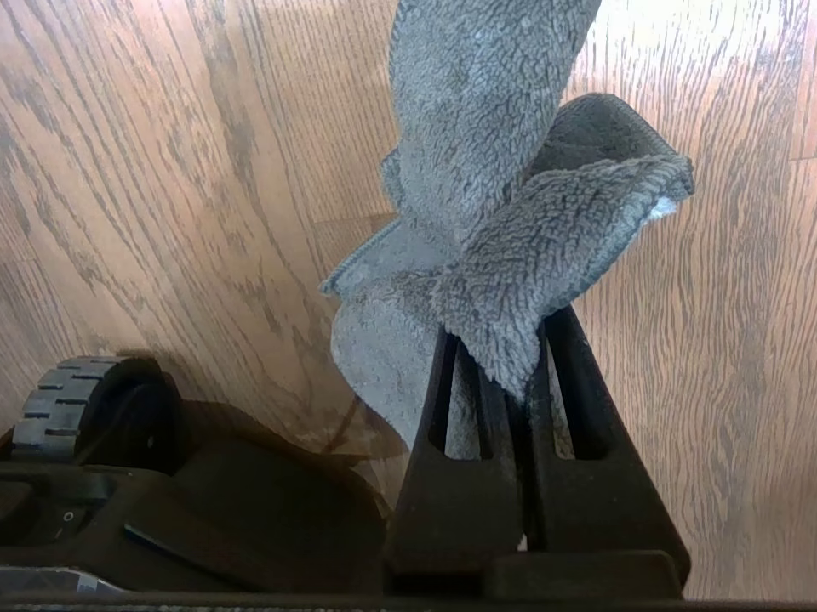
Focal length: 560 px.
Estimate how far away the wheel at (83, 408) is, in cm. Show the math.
Actual size: about 12.5 cm
Opposite edges: (24, 404), (176, 416)
Size in pixels = sqrt((176 - 24)^2 + (416 - 404)^2) = 152 px
Distance = focal length * actual size / size in pixels = 560 * 12.5 / 152 = 46.1 cm
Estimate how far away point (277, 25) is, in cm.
39.1
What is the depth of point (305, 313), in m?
0.497
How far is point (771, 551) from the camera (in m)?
0.620
